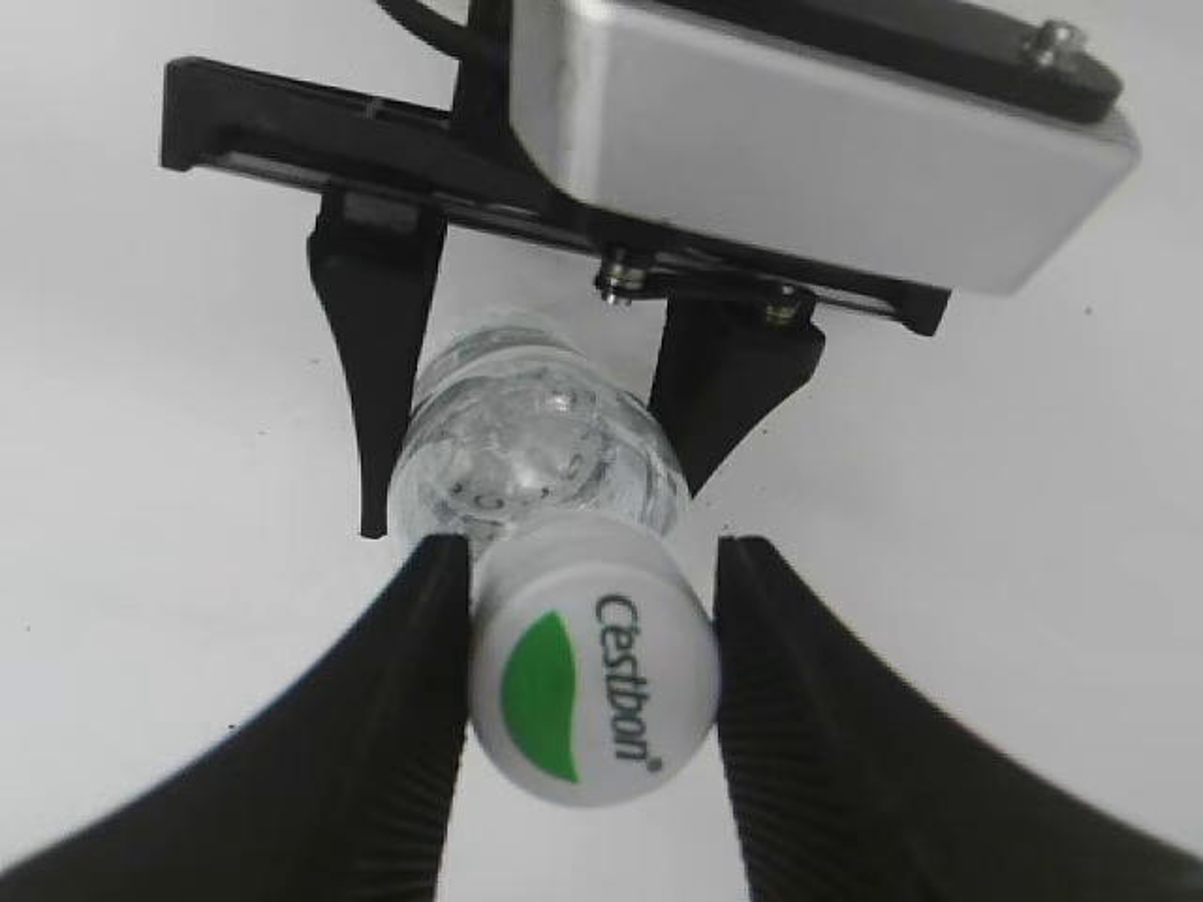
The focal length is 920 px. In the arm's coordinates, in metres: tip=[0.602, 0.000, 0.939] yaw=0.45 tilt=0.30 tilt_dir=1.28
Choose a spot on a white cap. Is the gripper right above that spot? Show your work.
White cap: pixel (593, 662)
Going straight down, the gripper lands at: (597, 609)
Error right in the image ≈ -0.005 m
Error up in the image ≈ 0.001 m
Image right, in the arm's axes = (cos(yaw), sin(yaw)) = (cos(0.45), sin(0.45)) = (0.900, 0.435)
Image up, in the arm's axes = (-sin(yaw), cos(yaw)) = (-0.435, 0.900)
Move = error right × image right + error up × image up = -0.005 × (0.900, 0.435) + 0.001 × (-0.435, 0.900) = (-0.005, -0.001) m
New position = tip + move = (0.602, 0.000) + (-0.005, -0.001) = (0.597, -0.001) m
Distance to move = √((-0.005)² + (-0.001)²) = 0.005 m
Lined up (within 0.02 m)? 0.005 < 0.02, so yes
